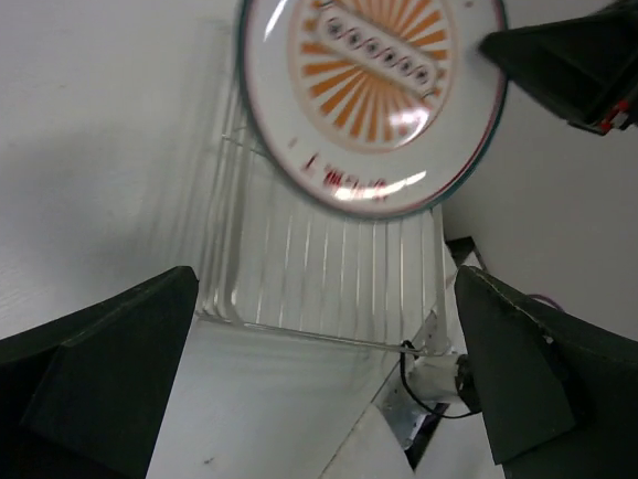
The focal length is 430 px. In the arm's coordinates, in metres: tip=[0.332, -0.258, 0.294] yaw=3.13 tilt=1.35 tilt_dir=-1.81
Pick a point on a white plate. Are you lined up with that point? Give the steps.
White plate: at (374, 99)
Where the gripper would land if it went straight down: (80, 343)
Gap right in the picture ≈ 0.064 m
Gap up in the picture ≈ 0.124 m
Picture right, in the arm's axes = (cos(yaw), sin(yaw)) = (cos(3.13), sin(3.13)) = (-1.000, 0.012)
Picture up, in the arm's axes = (-sin(yaw), cos(yaw)) = (-0.012, -1.000)
Move = gap right · picture right + gap up · picture up = 0.064 · (-1.000, 0.012) + 0.124 · (-0.012, -1.000) = (-0.065, -0.123) m
Goal = tip + move = (0.332, -0.258) + (-0.065, -0.123) = (0.267, -0.381) m
Length of the move = √((-0.065)² + (-0.123)²) = 0.139 m
Lined up (within 0.02 m)? 0.139 ≥ 0.02, so no
